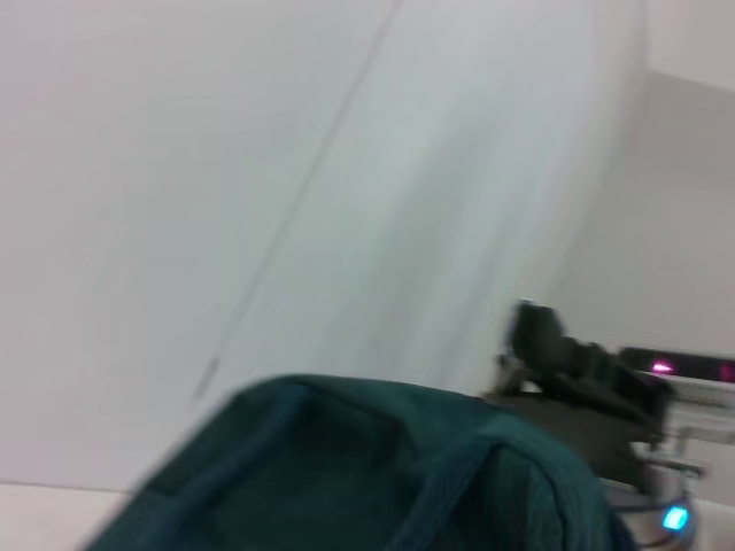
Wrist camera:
**Question:** Is it the case that the surface at (69, 165) is closer to the camera than the surface at (227, 295)?
**Answer:** yep

**Question:** Distance, the surface at (555, 67) to the surface at (132, 310)? Roughly is fine.
**Answer:** approx. 87 cm

**Question:** Range to the surface at (171, 227)? Roughly is fine.
**Answer:** approx. 58 cm

**Question:** How far back from the lens is the surface at (265, 169)? Roughly is fine.
**Answer:** approx. 66 cm

**Question:** Please report the distance between the lens and the surface at (380, 194). Roughly is fine.
**Answer:** approx. 85 cm

**Question:** How far does the camera sit from the surface at (555, 67)? Roughly is fine.
**Answer:** approx. 117 cm

**Question:** Let me know whether the surface at (132, 310) is farther from the camera than 110 cm.
**Answer:** nope

